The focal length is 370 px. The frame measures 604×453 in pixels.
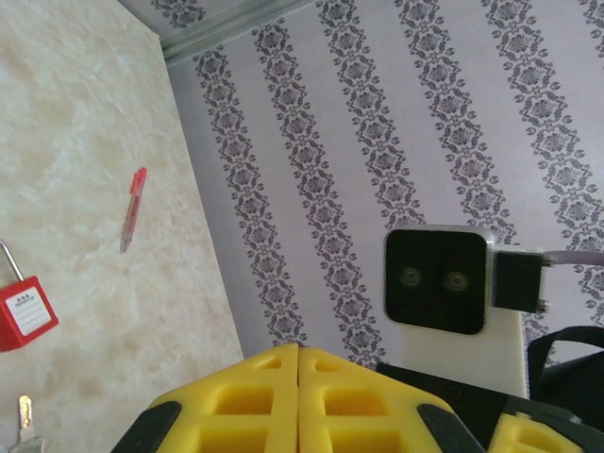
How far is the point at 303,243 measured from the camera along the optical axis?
70.5 centimetres

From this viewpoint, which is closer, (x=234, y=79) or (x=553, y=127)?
(x=553, y=127)

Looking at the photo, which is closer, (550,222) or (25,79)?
(25,79)

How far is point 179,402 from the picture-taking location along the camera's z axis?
0.06 m

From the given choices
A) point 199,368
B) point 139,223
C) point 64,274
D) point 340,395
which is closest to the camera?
point 340,395

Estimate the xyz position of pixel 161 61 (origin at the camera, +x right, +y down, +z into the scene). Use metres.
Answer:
(-0.253, -0.317, 0.696)

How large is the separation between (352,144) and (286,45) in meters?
0.24

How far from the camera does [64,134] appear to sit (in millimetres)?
403

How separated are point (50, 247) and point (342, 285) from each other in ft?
1.55

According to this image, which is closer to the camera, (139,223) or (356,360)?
(139,223)

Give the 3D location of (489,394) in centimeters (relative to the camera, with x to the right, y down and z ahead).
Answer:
(7.1, 6.0, 13.4)

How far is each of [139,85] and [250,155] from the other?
230 mm

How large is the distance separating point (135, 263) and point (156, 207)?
110mm

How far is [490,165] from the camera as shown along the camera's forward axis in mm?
633

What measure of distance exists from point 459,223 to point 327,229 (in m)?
0.23

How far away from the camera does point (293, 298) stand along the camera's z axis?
706 millimetres

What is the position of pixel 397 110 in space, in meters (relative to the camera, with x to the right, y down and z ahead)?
(0.184, -0.214, 0.668)

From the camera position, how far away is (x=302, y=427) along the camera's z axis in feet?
0.19

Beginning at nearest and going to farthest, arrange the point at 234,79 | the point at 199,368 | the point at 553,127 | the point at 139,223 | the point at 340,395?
the point at 340,395 → the point at 139,223 → the point at 199,368 → the point at 553,127 → the point at 234,79

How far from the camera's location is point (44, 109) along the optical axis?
0.39 meters

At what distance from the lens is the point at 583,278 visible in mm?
601

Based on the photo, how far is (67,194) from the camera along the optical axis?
1.250 ft
